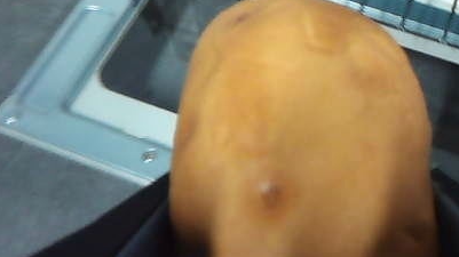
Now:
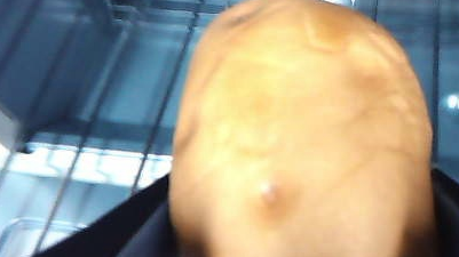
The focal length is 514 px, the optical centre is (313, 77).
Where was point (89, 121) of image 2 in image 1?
out of view
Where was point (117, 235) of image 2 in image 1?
on the gripper
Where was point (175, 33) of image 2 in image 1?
out of view
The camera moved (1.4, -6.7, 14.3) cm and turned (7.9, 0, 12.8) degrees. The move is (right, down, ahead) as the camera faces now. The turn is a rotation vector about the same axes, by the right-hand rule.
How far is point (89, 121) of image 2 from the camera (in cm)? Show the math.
In image 1: out of view, so can't triangulate
Estimated depth ≈ 22.4 cm
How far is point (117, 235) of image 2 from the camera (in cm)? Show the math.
In image 1: it moves with the camera, so can't triangulate
Estimated depth ≈ 9.1 cm
